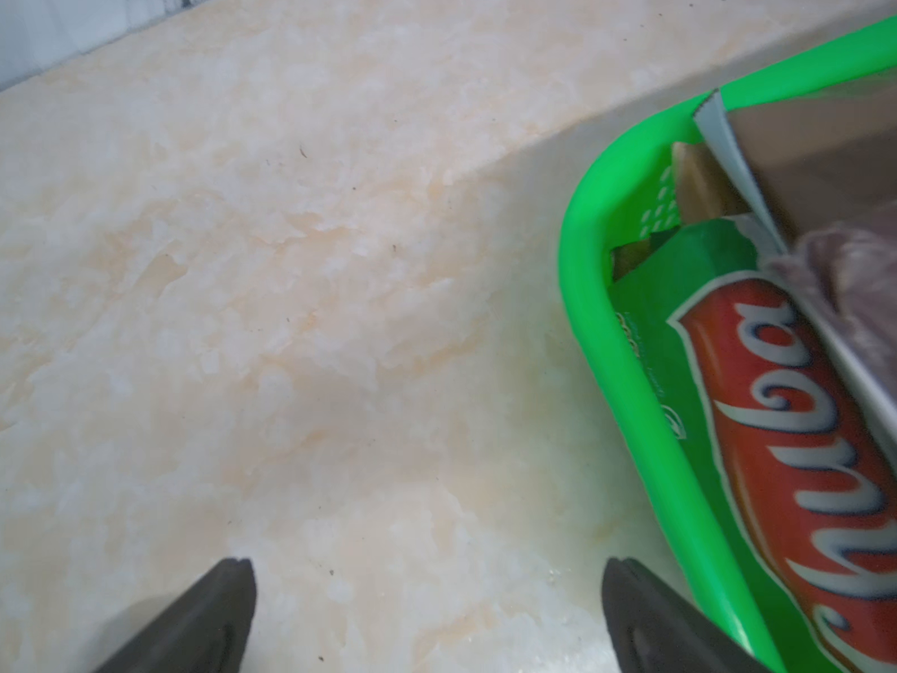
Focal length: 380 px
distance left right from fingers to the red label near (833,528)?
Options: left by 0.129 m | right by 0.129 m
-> right by 0.129 m
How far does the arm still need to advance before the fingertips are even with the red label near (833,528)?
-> 0.018 m
